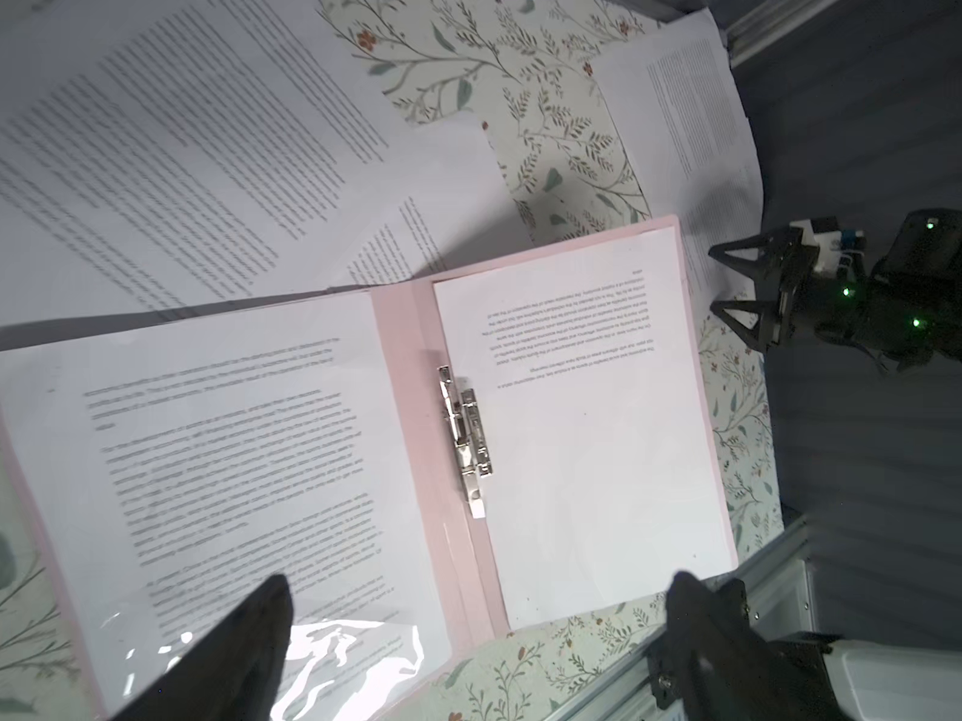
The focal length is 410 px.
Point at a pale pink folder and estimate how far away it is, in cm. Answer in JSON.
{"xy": [467, 586], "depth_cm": 36.3}
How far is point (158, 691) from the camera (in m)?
0.062
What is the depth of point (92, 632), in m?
0.237
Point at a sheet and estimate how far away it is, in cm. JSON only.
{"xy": [568, 331], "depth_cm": 36.2}
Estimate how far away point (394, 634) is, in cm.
32.8
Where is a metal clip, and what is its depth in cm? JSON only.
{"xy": [463, 417], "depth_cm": 36.1}
